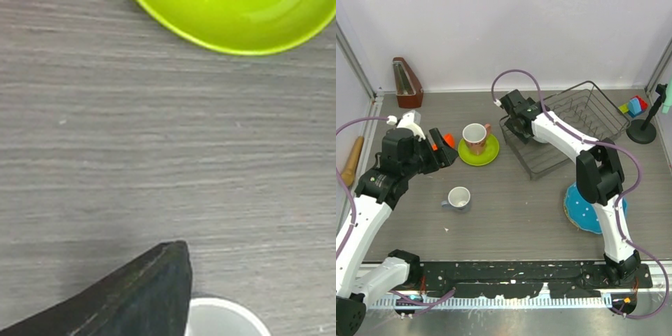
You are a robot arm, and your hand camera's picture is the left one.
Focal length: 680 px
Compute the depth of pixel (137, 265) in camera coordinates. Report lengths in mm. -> 132
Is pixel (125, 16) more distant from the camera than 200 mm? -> yes
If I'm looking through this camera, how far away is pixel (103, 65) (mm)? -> 369
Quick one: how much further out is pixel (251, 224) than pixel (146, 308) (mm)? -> 263
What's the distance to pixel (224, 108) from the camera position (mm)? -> 384
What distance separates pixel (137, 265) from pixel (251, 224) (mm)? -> 257
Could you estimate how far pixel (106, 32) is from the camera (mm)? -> 370
